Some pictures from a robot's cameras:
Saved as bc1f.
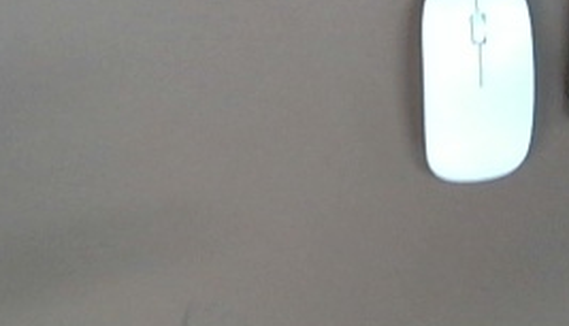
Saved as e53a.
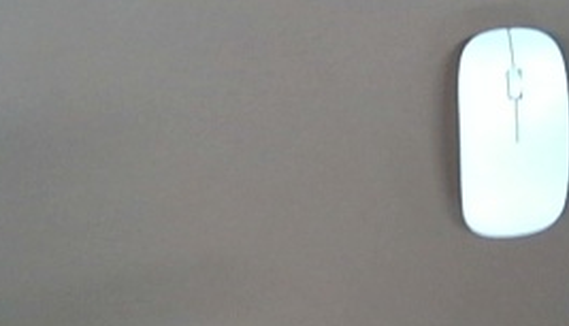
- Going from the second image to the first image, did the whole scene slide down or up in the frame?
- up
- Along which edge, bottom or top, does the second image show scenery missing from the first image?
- top
